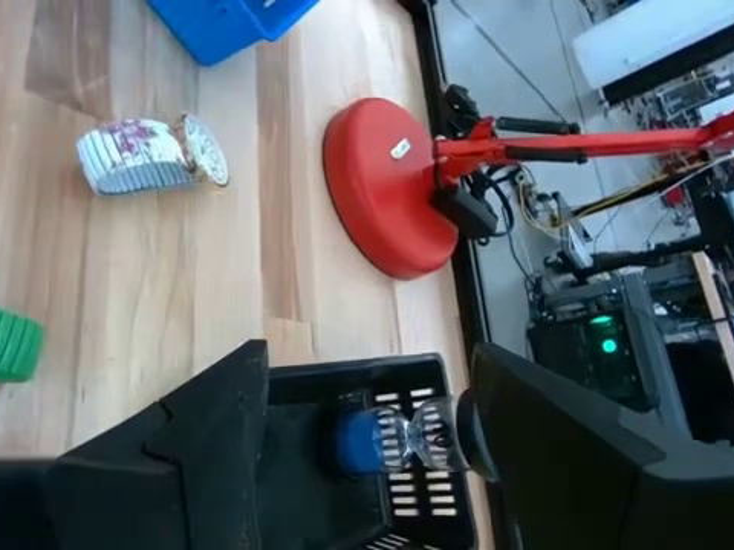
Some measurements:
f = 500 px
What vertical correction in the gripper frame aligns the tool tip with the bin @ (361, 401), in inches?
down by 4.5 in

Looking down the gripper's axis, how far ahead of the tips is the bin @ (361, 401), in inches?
6.0 in

